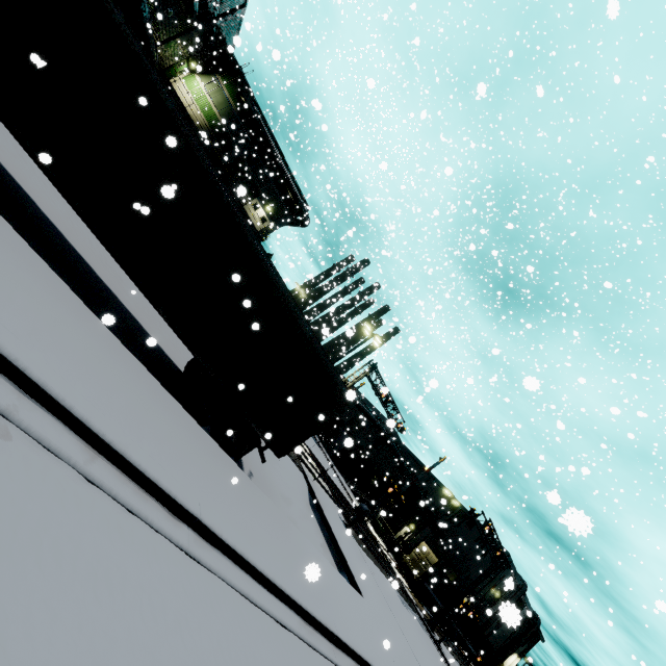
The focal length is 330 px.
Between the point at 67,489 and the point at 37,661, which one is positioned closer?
the point at 37,661

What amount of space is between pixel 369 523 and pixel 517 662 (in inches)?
2798

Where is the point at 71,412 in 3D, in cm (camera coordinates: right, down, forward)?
(-314, 96, 400)

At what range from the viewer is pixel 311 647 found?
652cm

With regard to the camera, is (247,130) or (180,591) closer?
(180,591)

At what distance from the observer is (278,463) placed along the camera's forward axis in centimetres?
1495

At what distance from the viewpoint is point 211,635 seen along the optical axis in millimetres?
4207

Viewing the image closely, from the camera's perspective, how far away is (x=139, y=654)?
317 centimetres

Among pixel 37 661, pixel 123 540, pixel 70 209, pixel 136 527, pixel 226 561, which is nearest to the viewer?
pixel 37 661

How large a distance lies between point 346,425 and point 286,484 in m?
43.5

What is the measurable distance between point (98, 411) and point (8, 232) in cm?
340

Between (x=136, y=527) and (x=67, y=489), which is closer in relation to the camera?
(x=67, y=489)

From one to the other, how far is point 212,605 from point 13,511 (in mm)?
2999

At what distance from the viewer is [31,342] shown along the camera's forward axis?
13.4 ft

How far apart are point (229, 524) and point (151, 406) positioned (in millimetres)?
2539

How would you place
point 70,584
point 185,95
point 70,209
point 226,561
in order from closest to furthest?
point 70,584
point 226,561
point 70,209
point 185,95

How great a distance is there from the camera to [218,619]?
4.50m

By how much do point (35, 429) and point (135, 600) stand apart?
6.90 ft

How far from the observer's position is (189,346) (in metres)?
8.06

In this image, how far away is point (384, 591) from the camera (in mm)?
19672

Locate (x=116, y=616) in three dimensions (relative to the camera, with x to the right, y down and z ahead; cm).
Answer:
(-208, 271, 319)

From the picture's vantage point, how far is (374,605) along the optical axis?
43.0ft

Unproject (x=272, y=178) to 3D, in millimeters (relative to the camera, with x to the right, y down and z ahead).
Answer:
(-6753, -17141, 36938)
